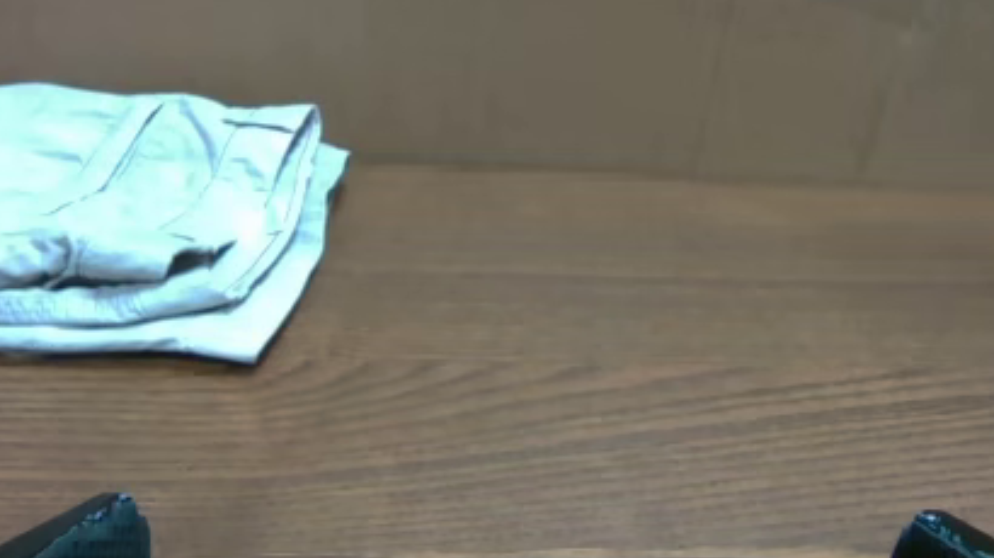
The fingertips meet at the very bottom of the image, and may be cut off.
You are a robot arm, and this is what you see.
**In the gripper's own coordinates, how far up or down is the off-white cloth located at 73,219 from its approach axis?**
Down 0.090 meters

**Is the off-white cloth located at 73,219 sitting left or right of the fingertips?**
Left

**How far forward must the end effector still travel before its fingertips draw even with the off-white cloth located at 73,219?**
0.312 meters

